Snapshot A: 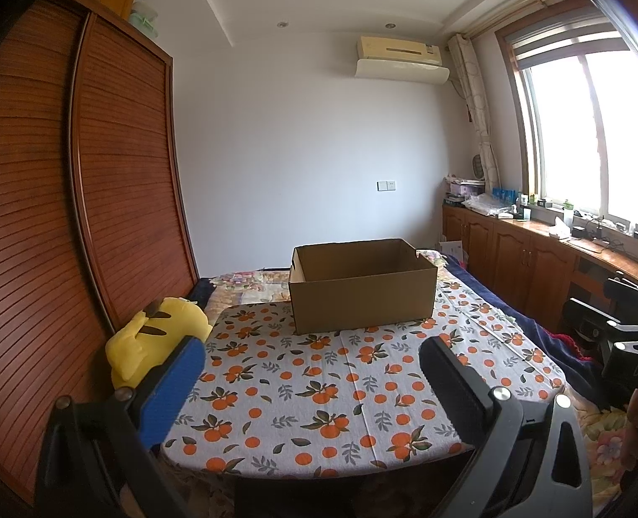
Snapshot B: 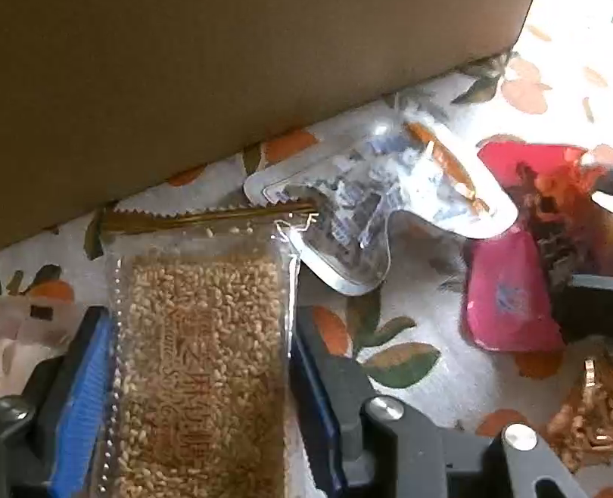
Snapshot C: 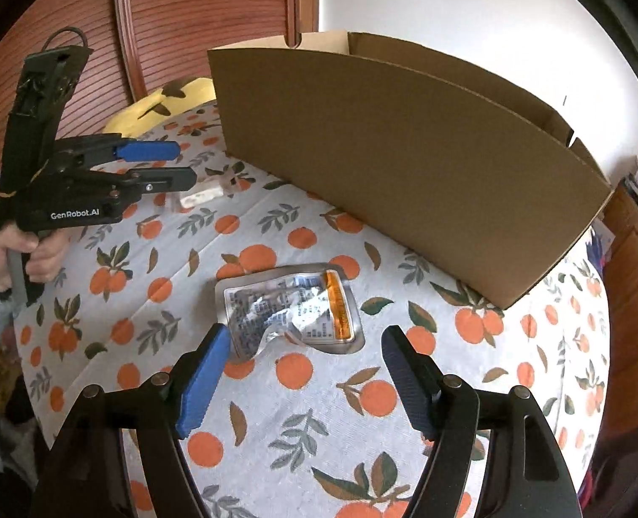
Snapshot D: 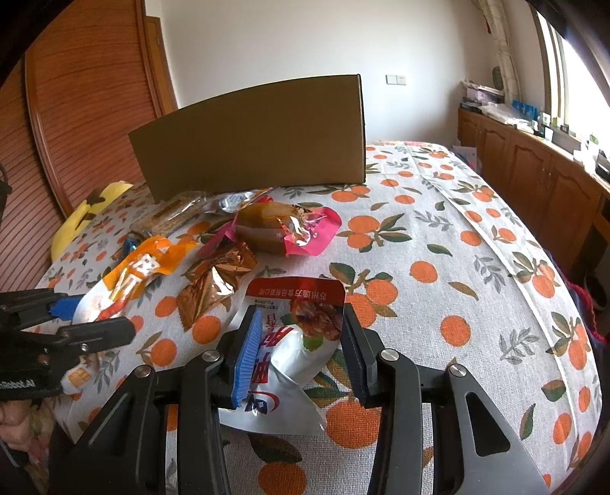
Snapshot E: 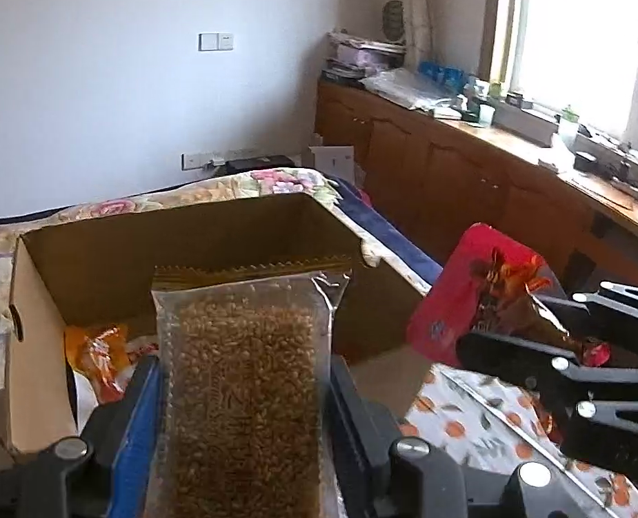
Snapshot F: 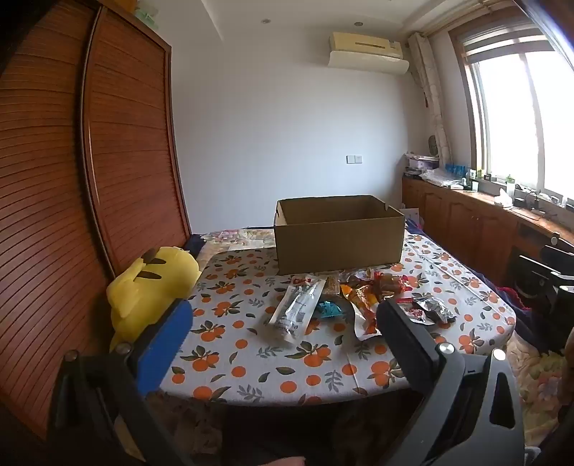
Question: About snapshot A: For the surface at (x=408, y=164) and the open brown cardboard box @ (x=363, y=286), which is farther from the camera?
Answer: The surface at (x=408, y=164)

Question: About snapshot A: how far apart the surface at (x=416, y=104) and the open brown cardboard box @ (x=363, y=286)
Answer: Around 228 centimeters

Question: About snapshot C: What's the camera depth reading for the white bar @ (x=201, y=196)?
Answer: Around 20 centimeters

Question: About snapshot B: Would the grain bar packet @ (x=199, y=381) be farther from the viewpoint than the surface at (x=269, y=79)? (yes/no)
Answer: No

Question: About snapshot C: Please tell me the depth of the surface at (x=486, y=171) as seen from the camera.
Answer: Around 11 centimeters

